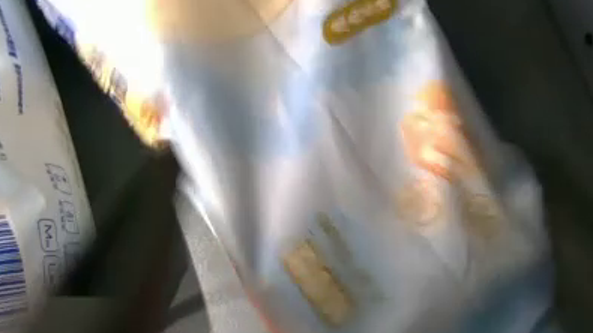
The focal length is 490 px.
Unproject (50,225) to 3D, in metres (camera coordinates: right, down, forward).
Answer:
(-0.068, 0.017, 0.140)

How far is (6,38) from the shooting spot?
15.4 cm

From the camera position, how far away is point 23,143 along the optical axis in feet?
0.47

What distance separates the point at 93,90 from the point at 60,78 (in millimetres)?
14

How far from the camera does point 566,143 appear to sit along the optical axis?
0.22 metres

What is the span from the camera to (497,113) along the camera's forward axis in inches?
8.81

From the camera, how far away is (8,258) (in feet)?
0.40

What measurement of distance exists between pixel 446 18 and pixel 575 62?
62 mm

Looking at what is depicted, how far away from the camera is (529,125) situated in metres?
0.22

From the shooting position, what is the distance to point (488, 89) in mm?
226

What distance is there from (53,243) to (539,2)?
0.23 metres

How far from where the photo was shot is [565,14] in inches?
8.74

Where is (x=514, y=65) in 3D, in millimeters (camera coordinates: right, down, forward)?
(100, -47, 227)

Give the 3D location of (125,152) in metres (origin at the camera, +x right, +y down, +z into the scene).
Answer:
(-0.069, -0.006, 0.202)

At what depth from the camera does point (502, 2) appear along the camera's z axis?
23.2 cm
